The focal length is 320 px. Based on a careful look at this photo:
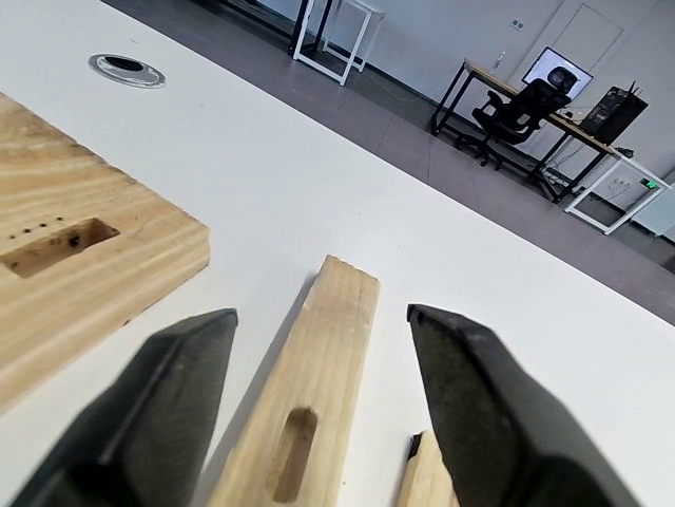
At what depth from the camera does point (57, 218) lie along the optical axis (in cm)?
13.4

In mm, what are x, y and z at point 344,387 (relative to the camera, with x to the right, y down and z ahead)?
(4, 47, 137)

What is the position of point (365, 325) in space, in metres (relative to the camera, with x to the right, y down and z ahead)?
(0.016, 0.026, 0.168)

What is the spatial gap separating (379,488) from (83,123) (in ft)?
0.989

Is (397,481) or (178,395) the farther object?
(397,481)

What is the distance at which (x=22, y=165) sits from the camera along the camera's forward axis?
5.77 inches

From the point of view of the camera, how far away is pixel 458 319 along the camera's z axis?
0.263 feet

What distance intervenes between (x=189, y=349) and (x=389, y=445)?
11.5 cm

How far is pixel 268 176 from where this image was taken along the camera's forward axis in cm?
27.8

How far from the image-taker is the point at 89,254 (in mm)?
129

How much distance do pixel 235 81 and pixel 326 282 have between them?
0.326 m

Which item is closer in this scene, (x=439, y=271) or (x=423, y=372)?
(x=423, y=372)

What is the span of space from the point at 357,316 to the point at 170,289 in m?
0.096

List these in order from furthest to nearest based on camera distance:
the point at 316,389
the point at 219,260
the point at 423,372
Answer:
the point at 219,260
the point at 316,389
the point at 423,372

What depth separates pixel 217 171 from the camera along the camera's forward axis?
25.5 centimetres

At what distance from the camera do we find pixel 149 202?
0.531 feet

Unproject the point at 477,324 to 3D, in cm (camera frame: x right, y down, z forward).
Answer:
(3.4, 1.1, 7.7)

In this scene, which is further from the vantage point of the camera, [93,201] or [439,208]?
[439,208]

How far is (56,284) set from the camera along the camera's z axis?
0.380 feet

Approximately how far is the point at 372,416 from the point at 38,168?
197 millimetres

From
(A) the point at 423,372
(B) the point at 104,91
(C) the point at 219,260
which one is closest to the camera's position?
(A) the point at 423,372

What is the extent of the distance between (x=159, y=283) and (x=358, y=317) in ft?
0.324

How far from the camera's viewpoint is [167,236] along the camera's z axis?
0.501ft
